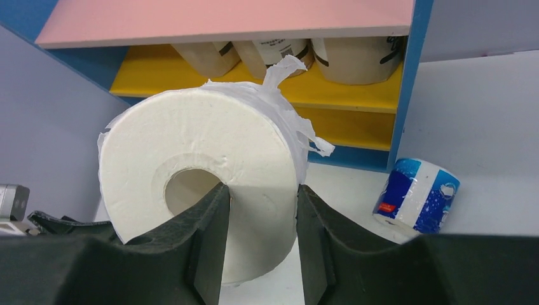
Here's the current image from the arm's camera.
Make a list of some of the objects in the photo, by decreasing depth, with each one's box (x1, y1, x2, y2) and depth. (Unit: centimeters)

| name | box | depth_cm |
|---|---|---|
| colorful wooden shelf | [110, 44, 402, 114] | 49.6 |
| blue and white can | [374, 159, 460, 236] | 43.1 |
| beige cup | [172, 41, 240, 78] | 39.4 |
| colorful wooden shelf | [36, 0, 414, 48] | 37.7 |
| beige cup | [233, 39, 314, 79] | 34.8 |
| beige cup | [311, 37, 403, 85] | 29.8 |

